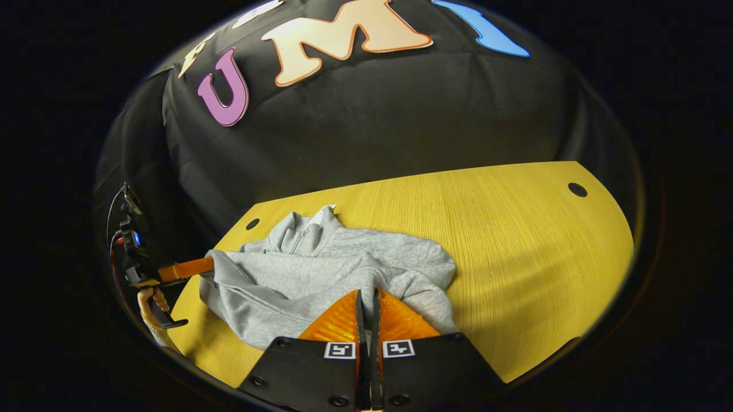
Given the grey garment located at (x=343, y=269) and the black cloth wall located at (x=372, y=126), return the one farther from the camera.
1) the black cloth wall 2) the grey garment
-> 1)
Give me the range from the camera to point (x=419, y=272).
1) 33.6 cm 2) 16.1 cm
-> 2)
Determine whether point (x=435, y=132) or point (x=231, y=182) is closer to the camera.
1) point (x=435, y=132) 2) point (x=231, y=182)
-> 1)
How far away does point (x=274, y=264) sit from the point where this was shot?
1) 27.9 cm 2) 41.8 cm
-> 1)
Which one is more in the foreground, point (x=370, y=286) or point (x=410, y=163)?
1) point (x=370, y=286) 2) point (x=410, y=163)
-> 1)
